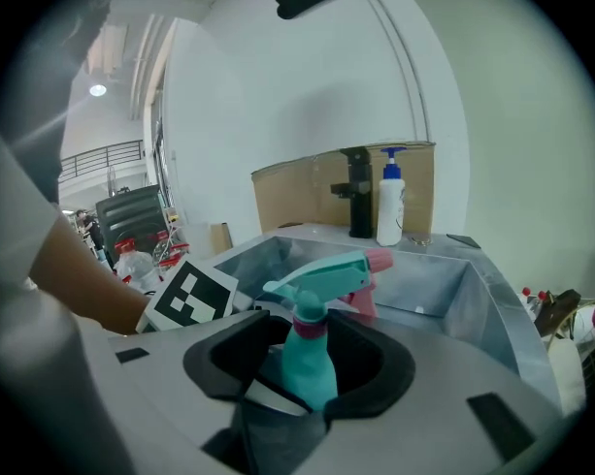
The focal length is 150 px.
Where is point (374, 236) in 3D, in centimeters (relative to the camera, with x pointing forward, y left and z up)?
(28.6, -16.2, 0.3)

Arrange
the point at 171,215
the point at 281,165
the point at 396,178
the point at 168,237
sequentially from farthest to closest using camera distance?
the point at 171,215
the point at 168,237
the point at 281,165
the point at 396,178

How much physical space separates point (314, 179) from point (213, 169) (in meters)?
0.707

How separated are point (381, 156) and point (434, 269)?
0.266 meters

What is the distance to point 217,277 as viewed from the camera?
130mm

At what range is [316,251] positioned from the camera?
31.7 cm

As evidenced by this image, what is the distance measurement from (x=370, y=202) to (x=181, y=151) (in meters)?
1.640

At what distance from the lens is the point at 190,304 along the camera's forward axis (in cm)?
9.2

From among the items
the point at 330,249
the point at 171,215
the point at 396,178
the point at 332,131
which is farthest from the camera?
the point at 171,215

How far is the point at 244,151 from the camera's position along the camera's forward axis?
56.9 centimetres

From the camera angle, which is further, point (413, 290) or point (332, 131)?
point (332, 131)

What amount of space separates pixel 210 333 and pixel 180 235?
1.101 meters

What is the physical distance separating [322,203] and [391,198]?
0.233m

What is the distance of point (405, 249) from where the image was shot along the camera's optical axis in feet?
0.716

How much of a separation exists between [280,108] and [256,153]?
0.651 feet

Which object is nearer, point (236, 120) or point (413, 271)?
point (413, 271)

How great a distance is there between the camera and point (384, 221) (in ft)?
0.729

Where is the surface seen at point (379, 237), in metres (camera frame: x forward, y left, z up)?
(0.241, -0.146, 0.001)

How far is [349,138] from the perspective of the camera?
1.083ft

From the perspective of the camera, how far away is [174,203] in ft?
5.089

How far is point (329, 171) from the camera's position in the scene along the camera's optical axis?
37.6 cm

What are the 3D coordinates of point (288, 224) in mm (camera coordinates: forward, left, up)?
(477, 29, 43)
